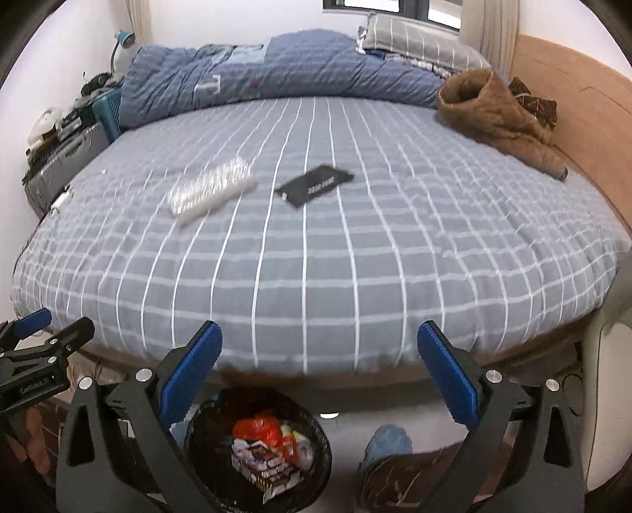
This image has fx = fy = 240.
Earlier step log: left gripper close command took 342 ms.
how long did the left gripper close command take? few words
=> 342 ms
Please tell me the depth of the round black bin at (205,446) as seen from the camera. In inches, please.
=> 14in
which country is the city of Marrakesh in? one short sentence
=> Marrakesh is in Morocco.
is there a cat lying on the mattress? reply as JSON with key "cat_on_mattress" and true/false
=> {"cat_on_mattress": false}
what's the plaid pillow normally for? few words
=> resting your head on
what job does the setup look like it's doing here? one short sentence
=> It looks like litter is being cleared off a bed into a bin.
